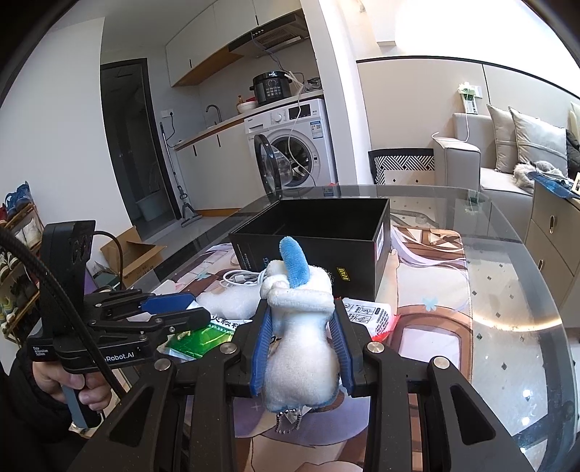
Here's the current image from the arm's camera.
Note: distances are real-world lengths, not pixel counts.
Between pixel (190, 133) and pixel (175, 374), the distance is 109.6 inches.
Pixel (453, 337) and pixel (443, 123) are 68.2 inches apart.
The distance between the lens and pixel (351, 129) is 46.0 inches.
